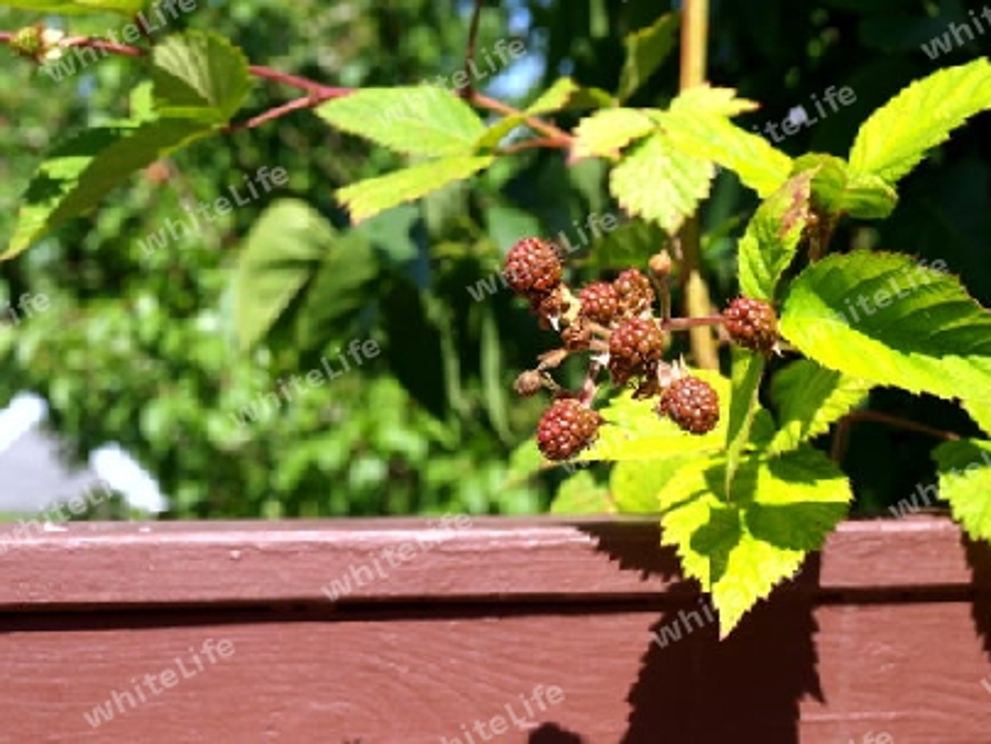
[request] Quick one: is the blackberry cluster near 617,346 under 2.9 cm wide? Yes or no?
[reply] No
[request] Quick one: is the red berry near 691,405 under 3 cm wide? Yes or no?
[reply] Yes
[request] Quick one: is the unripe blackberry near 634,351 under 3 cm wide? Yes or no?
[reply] Yes
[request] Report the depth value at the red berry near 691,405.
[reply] 48.3 cm from the camera.
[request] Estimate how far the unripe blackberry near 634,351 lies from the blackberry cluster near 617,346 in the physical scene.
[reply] I'd say 0.4 cm.
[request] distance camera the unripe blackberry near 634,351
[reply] Maybe 48.6 cm.
